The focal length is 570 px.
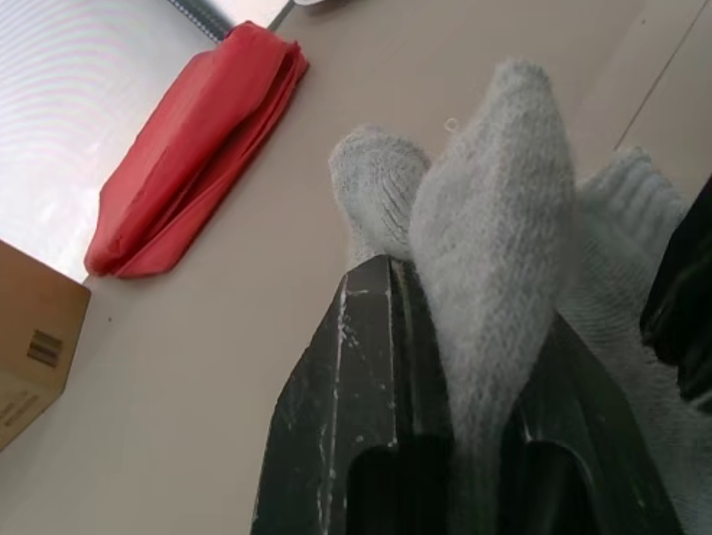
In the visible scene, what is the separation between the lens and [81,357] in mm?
429

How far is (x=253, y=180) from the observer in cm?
39.5

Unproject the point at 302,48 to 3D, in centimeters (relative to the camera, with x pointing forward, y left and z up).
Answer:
(49.4, 4.7, 19.2)

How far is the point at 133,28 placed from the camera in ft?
2.237

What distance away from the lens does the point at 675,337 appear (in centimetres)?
7.6

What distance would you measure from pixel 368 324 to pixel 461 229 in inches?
0.60

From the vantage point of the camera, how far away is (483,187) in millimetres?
63

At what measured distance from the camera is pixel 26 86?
0.649 meters

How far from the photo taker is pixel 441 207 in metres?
0.074

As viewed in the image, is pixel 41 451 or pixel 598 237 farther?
pixel 41 451

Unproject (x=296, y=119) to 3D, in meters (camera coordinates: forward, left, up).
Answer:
(0.404, 0.042, 0.106)

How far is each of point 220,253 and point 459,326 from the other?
0.324 m

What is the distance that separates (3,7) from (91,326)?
0.413 m

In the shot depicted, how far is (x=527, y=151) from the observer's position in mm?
61

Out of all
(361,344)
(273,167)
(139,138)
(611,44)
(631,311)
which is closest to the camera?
(361,344)

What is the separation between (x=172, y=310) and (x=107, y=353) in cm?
6.9

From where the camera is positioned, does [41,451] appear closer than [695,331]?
No

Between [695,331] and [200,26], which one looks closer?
[695,331]

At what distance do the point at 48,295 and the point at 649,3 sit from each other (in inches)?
16.83

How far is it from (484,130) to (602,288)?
0.049 m

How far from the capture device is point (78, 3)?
2.134 ft

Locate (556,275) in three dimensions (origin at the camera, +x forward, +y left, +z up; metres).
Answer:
(0.060, -0.021, -0.001)

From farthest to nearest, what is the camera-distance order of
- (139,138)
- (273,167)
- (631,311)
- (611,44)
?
(139,138) > (273,167) > (611,44) > (631,311)
